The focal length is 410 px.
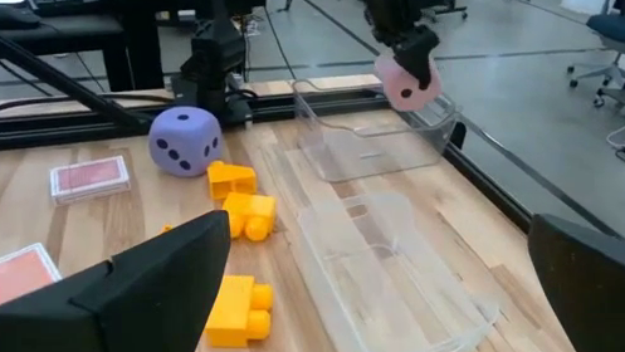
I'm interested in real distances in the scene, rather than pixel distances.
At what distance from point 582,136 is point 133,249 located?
3.30 meters

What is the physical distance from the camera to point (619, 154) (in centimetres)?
255.0

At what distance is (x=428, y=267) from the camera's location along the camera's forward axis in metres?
0.51

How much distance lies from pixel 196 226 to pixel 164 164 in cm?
55.5

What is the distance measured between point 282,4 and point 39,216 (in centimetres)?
486.0

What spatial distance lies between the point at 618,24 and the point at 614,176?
1.61 metres

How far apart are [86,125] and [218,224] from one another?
0.70 metres

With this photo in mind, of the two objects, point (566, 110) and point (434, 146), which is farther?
point (566, 110)

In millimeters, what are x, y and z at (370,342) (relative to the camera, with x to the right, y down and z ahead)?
(61, 172, 425)

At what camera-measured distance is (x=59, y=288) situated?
2.68 inches

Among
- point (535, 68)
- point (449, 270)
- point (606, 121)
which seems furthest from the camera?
point (535, 68)

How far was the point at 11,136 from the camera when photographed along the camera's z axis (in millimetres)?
664

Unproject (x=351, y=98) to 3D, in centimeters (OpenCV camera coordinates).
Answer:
(8.5, -16.6, 87.0)

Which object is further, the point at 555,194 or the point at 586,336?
the point at 555,194

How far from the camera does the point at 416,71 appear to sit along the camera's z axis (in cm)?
56.4

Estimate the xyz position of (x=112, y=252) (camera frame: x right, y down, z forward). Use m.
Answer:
(-0.235, 0.089, 0.504)

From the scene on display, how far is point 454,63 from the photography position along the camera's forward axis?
3750 mm

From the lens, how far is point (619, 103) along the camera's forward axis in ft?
10.45

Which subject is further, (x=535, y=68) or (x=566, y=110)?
(x=535, y=68)

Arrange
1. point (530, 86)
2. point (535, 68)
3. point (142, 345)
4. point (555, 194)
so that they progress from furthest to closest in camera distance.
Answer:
1. point (535, 68)
2. point (530, 86)
3. point (555, 194)
4. point (142, 345)

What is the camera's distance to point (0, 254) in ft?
1.62

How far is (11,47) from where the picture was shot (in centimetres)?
58.5

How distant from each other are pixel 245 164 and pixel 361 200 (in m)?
0.20
